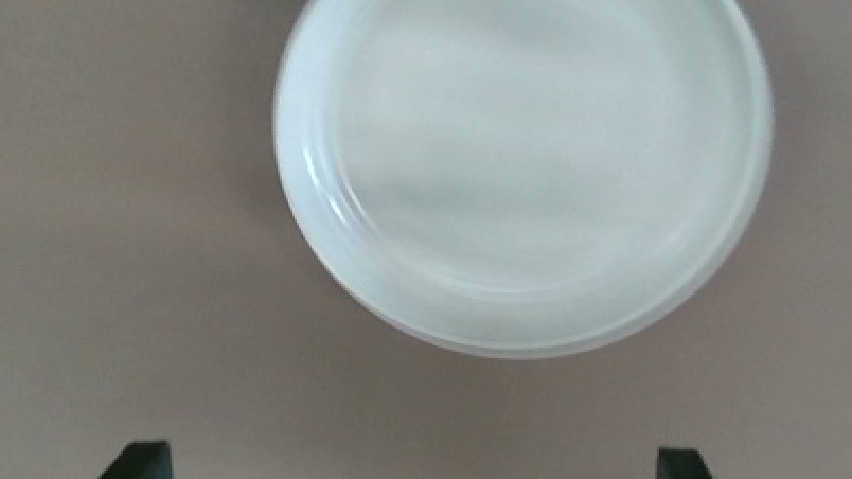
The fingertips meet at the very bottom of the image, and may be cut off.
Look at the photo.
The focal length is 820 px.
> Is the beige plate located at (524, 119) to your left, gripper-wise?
No.
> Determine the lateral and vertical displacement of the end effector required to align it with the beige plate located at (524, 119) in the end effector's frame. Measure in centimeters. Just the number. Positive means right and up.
[3.3, 5.8]
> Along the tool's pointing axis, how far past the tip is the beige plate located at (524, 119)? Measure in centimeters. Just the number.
19.5
